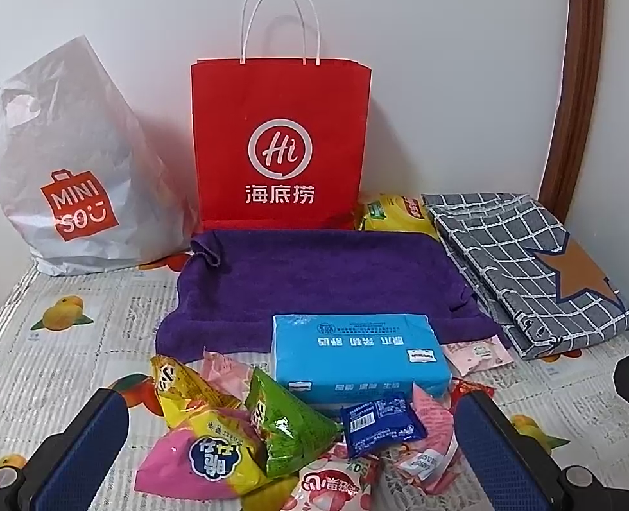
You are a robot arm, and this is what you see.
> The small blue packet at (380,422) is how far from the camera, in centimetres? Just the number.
28.2
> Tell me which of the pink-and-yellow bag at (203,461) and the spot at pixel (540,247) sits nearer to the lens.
pink-and-yellow bag at (203,461)
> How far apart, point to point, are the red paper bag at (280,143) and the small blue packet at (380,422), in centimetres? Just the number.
36.5
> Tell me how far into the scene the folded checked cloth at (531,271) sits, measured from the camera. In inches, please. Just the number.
21.2
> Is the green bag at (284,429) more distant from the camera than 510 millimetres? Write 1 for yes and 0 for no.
0
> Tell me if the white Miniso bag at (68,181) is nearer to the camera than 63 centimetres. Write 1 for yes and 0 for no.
1
